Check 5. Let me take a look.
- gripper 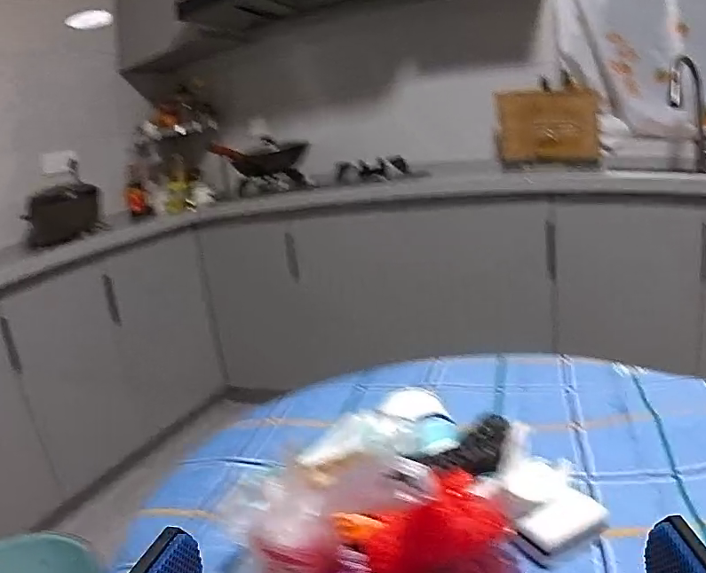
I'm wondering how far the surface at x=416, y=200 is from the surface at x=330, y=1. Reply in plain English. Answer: Roughly 1.06 m in a straight line.
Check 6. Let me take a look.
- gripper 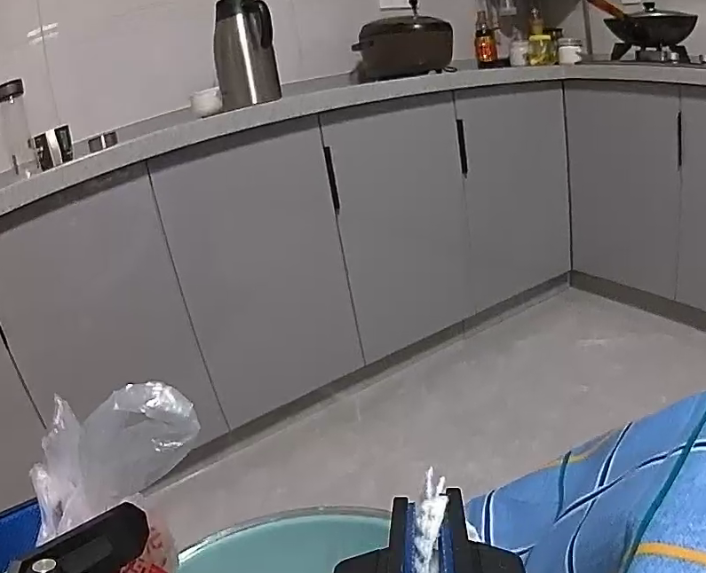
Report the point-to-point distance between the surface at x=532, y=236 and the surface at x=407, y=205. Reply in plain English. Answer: Around 0.50 m.
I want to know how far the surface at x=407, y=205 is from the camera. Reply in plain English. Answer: Maybe 1.37 m.
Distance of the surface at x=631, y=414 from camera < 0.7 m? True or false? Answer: false
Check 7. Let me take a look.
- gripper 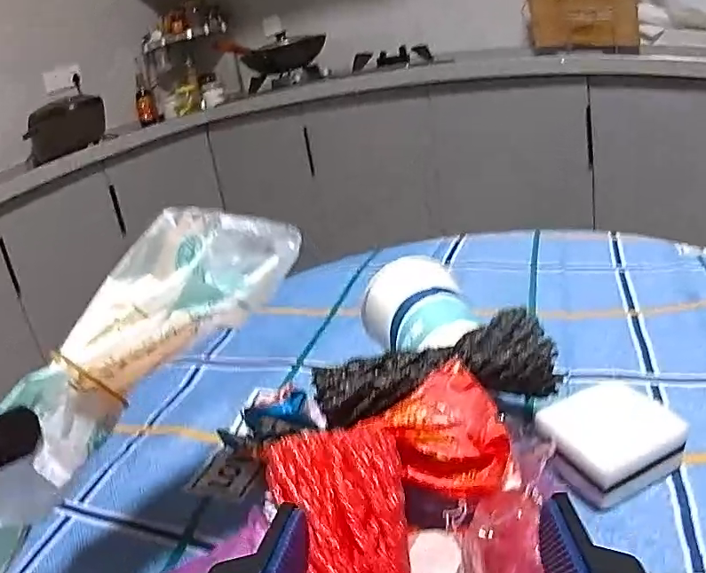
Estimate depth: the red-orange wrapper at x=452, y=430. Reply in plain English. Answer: Roughly 0.20 m from the viewpoint.
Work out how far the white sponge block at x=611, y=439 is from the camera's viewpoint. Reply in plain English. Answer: The depth is 0.22 m.
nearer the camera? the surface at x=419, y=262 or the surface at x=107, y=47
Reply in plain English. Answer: The closer one is the surface at x=419, y=262.
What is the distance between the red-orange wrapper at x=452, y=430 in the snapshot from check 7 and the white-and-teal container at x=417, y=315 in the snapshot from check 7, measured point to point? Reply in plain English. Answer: Best guess: 0.11 m.
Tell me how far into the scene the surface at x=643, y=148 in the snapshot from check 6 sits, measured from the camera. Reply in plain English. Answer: 1.39 m, roughly.
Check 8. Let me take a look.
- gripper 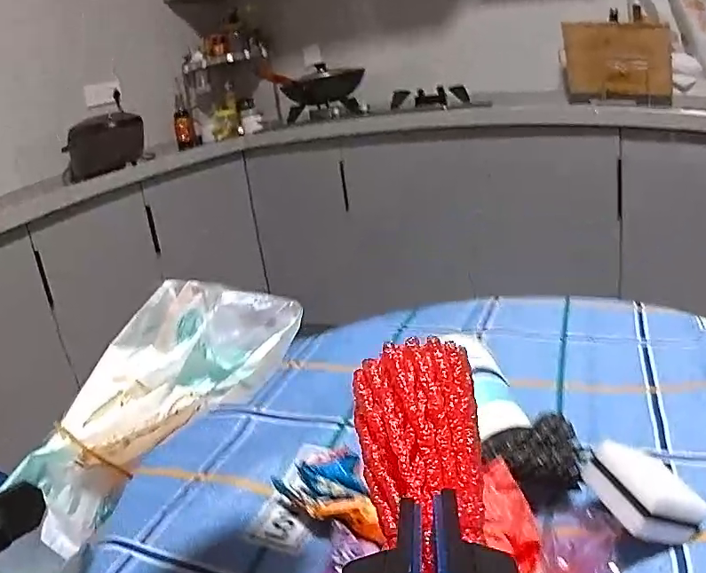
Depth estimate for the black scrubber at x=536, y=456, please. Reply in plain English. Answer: It's 0.28 m away.
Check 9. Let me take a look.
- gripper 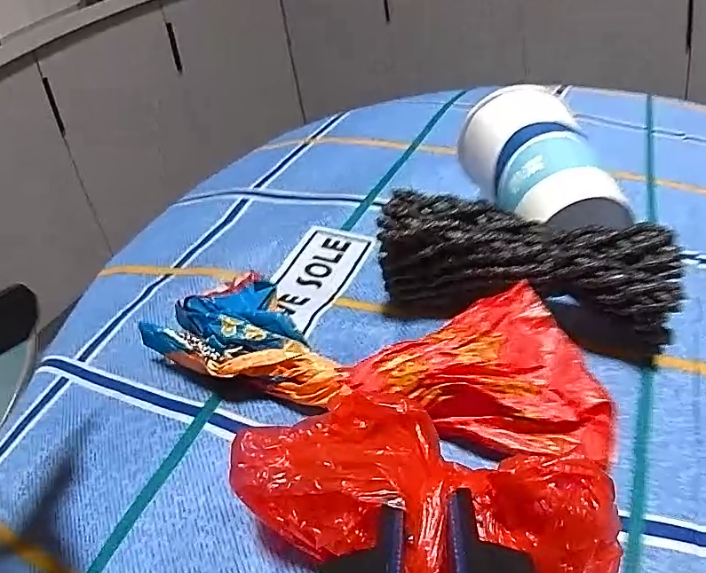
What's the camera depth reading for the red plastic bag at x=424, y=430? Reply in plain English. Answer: 0.14 m or so.
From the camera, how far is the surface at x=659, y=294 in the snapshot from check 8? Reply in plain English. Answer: It's about 1.30 m away.
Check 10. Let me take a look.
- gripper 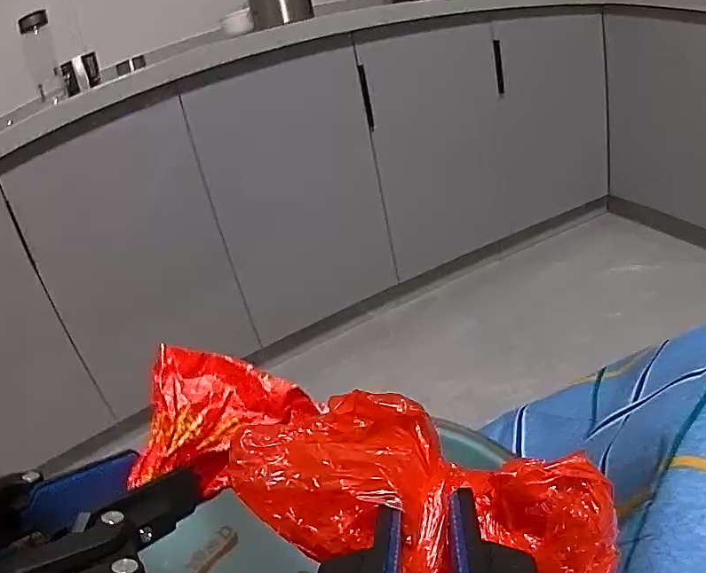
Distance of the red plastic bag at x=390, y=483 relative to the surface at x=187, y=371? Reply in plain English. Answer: Just about 0.10 m.
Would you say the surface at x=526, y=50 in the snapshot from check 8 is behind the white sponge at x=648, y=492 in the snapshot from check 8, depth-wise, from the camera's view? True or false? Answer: true
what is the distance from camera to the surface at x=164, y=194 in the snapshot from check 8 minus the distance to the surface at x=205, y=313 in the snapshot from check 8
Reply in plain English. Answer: By about 1.42 m.
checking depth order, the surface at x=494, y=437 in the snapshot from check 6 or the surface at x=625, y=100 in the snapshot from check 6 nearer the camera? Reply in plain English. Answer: Pretty sure it's the surface at x=494, y=437 in the snapshot from check 6.
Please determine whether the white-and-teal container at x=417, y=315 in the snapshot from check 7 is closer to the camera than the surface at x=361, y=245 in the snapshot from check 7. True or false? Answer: true
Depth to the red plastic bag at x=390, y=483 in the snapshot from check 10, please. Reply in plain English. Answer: I'd say 0.12 m.
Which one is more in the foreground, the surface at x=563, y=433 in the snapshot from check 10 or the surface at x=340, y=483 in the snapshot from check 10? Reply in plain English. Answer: The surface at x=340, y=483 in the snapshot from check 10 is the nearer one.
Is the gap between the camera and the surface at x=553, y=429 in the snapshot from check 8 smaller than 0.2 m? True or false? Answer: false
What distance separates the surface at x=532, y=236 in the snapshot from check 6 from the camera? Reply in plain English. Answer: It's about 1.64 m away.
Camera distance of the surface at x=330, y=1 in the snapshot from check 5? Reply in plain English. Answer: The depth is 2.02 m.
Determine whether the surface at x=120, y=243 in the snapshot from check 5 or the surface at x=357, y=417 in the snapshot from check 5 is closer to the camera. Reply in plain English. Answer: The surface at x=357, y=417 in the snapshot from check 5, by the look of it.
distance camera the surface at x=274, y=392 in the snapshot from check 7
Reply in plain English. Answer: Roughly 0.35 m from the viewpoint.
